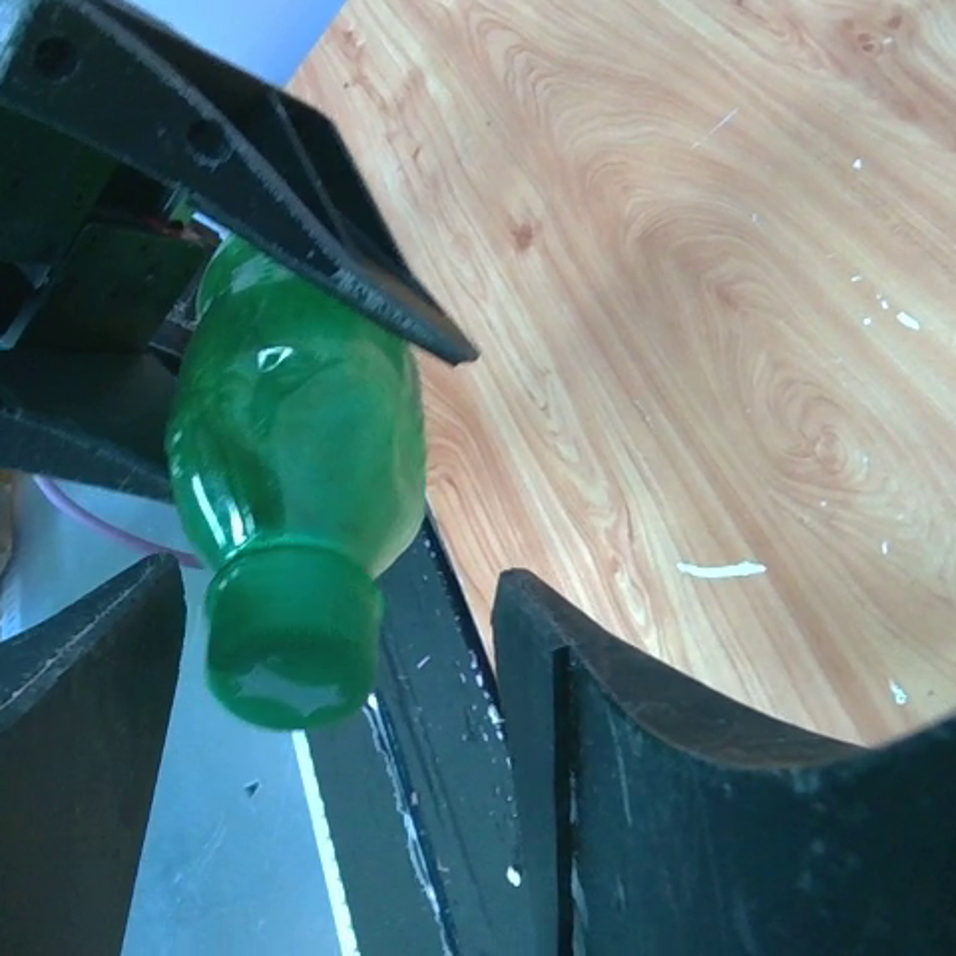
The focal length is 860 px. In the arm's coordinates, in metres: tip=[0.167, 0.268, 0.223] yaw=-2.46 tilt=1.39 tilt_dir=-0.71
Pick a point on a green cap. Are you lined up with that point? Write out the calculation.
Green cap: pixel (293, 596)
Where the gripper would land if lowered straight down: (335, 576)
Offset right in the image ≈ -0.001 m
Offset up in the image ≈ -0.006 m
Image right, in the arm's axes = (cos(yaw), sin(yaw)) = (cos(-2.46), sin(-2.46)) = (-0.777, -0.630)
Image up, in the arm's axes = (-sin(yaw), cos(yaw)) = (0.630, -0.777)
Move = offset right × image right + offset up × image up = -0.001 × (-0.777, -0.630) + (-0.006) × (0.630, -0.777) = (-0.003, 0.005) m
Target = tip + move = (0.167, 0.268) + (-0.003, 0.005) = (0.164, 0.273) m
Length of the move = √((-0.003)² + 0.005²) = 0.006 m
Lined up (within 0.02 m)? 0.006 < 0.02, so yes
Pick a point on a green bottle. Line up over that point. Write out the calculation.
Green bottle: pixel (299, 419)
Where the gripper would land if lowered straight down: (335, 576)
Offset right in the image ≈ -0.008 m
Offset up in the image ≈ 0.033 m
Image right, in the arm's axes = (cos(yaw), sin(yaw)) = (cos(-2.46), sin(-2.46)) = (-0.777, -0.630)
Image up, in the arm's axes = (-sin(yaw), cos(yaw)) = (0.630, -0.777)
Move = offset right × image right + offset up × image up = -0.008 × (-0.777, -0.630) + 0.033 × (0.630, -0.777) = (0.027, -0.021) m
Target = tip + move = (0.167, 0.268) + (0.027, -0.021) = (0.194, 0.247) m
Length of the move = √(0.027² + (-0.021)²) = 0.034 m
Lined up already (within 0.02 m)? 0.034 ≥ 0.02, so no
